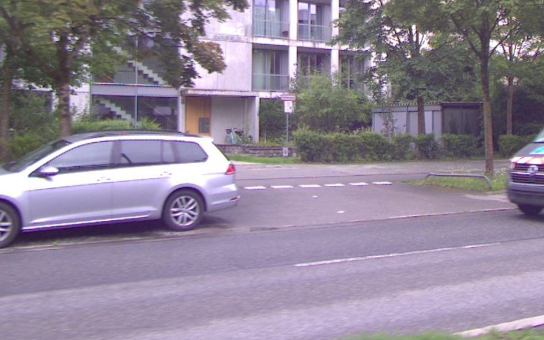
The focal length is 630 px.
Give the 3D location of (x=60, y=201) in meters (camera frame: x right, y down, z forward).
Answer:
(-2.95, 0.41, 9.26)

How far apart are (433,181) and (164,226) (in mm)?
8152

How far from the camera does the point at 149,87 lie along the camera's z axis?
34.8m

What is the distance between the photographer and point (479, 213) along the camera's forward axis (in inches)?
435

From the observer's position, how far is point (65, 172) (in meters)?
9.25

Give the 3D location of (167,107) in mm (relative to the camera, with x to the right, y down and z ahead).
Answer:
(-6315, -3712, 39141)

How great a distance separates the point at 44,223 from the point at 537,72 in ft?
85.4

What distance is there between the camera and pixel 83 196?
30.7ft

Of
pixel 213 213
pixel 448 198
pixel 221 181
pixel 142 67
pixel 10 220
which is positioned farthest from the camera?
pixel 142 67

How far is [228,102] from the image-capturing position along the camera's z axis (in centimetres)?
3659

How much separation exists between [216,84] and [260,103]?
2835 mm

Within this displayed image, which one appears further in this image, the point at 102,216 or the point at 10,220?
the point at 102,216

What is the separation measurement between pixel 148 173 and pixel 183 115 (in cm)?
2630

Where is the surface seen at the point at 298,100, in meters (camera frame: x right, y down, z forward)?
(1.28, -3.15, 29.68)

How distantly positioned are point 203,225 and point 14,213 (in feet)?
8.72

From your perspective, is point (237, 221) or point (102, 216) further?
point (237, 221)

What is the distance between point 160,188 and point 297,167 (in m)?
8.99

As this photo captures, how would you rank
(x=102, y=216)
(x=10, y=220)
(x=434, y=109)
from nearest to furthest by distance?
(x=10, y=220)
(x=102, y=216)
(x=434, y=109)

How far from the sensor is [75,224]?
32.9 ft

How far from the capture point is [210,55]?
43.0 ft

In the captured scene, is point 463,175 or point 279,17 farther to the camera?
point 279,17

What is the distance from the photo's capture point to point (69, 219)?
9.42m

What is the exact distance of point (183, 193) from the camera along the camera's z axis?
1007 centimetres
